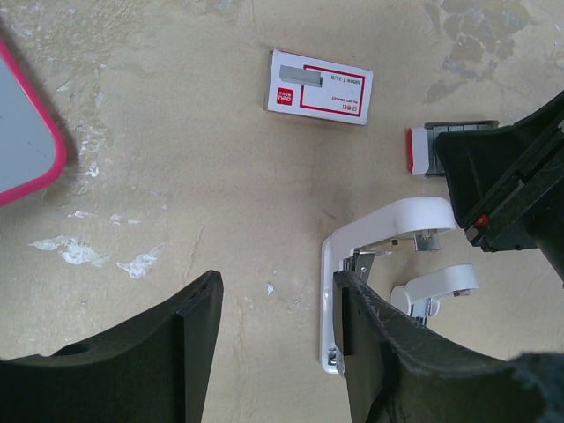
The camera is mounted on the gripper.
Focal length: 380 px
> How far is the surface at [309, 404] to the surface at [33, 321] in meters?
About 0.198 meters.
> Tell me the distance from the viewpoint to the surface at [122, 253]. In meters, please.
About 0.242 meters.
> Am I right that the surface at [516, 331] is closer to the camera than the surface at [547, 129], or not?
No.
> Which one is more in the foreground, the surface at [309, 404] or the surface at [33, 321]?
The surface at [33, 321].
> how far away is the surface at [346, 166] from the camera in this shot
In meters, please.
About 0.271 meters.
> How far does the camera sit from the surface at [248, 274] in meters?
About 0.264 meters.
